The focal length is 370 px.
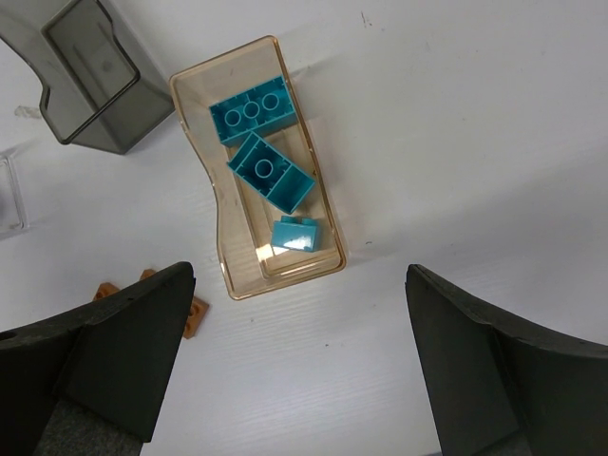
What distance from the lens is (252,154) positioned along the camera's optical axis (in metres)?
0.263

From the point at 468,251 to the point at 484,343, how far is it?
0.212m

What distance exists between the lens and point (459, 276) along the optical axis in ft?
0.913

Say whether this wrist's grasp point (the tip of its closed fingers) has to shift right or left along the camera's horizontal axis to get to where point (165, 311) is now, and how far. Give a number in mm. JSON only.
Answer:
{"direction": "left", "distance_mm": 42}

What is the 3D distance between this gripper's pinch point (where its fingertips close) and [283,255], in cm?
15.2

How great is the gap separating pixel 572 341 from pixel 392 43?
271 mm

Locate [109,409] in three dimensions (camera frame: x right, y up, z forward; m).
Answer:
(-0.049, -0.045, 0.089)

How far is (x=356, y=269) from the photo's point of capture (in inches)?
11.47

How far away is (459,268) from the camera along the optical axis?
0.278m

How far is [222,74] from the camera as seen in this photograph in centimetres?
26.2

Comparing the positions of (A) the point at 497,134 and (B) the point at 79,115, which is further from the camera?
(B) the point at 79,115

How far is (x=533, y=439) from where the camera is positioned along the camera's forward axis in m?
0.067

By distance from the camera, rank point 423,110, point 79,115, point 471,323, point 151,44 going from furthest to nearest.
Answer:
1. point 151,44
2. point 79,115
3. point 423,110
4. point 471,323

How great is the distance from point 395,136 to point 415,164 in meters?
0.027

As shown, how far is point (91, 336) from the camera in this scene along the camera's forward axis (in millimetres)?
82

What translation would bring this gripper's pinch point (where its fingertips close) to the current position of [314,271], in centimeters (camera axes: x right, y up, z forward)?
(0.8, -1.7, 14.6)

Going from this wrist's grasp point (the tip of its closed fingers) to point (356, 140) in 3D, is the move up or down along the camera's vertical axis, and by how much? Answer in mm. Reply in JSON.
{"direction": "up", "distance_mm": 86}

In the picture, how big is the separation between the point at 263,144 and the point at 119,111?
4.42 inches

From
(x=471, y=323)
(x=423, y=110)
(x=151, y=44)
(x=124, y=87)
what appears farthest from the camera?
(x=151, y=44)

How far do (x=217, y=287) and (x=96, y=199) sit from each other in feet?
0.455

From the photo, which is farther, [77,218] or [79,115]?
[77,218]

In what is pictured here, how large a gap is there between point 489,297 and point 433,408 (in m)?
0.184

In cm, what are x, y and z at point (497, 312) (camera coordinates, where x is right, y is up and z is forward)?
(4.7, -2.2, 9.4)

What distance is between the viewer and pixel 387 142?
289 millimetres

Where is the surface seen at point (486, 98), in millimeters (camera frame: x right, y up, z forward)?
(130, 95, 277)

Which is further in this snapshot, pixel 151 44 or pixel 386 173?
pixel 151 44

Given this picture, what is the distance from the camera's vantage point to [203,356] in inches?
12.28
